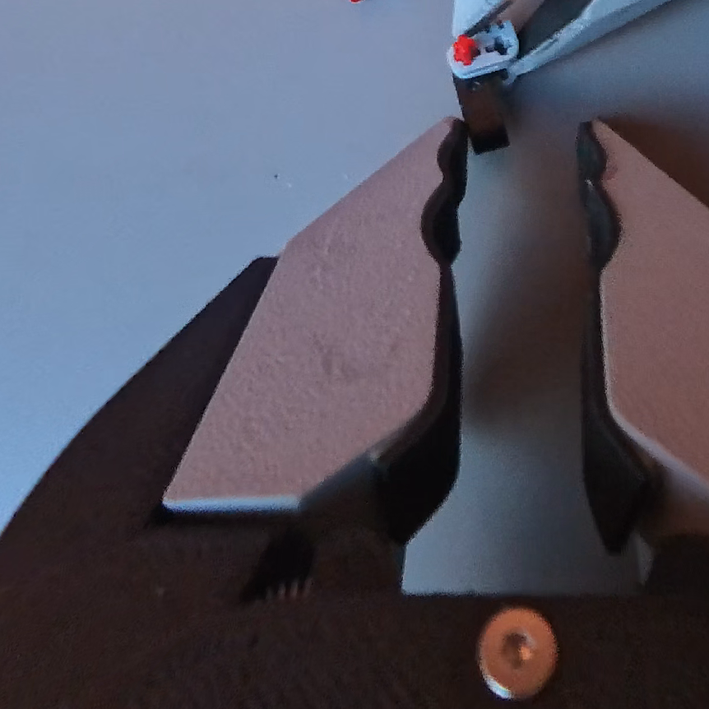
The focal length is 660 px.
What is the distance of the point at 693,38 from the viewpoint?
5.16 inches

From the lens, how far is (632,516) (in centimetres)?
7.6

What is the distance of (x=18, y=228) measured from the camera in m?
0.17

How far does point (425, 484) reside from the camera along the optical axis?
0.262 ft

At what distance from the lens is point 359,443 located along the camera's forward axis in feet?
0.25

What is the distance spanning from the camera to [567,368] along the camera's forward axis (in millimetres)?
141

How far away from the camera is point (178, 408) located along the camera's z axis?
0.275ft

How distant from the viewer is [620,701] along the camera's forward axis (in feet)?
0.17

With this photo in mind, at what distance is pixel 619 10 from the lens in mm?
114
